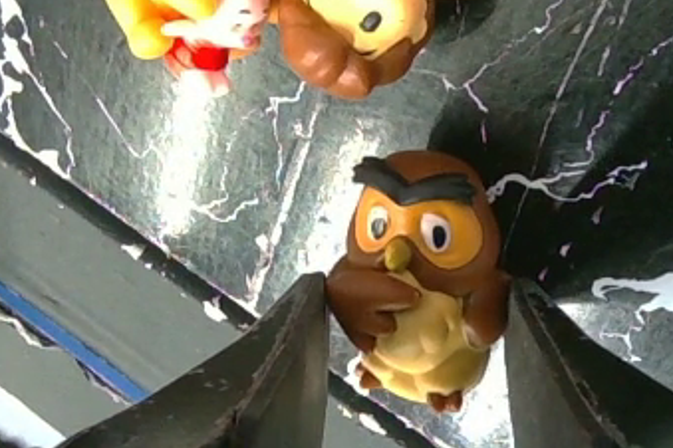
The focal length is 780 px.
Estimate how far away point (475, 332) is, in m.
0.13
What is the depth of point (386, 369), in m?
0.14
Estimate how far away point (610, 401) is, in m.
0.09
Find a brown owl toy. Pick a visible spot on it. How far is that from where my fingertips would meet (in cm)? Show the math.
Where the fingertips would meet: at (417, 292), depth ≈ 14.9 cm
Brown owl toy: at (415, 292), depth ≈ 12.8 cm
Ahead = object depth - fingertip depth = 12.8 - 14.9 = -2.1 cm
Right of the fingertips ≈ 0.0 cm
Down from the fingertips ≈ -0.3 cm
Distance = √(ahead² + right² + down²) = √((-2.1)² + 0.0² + (-0.3)²) = 2.1 cm
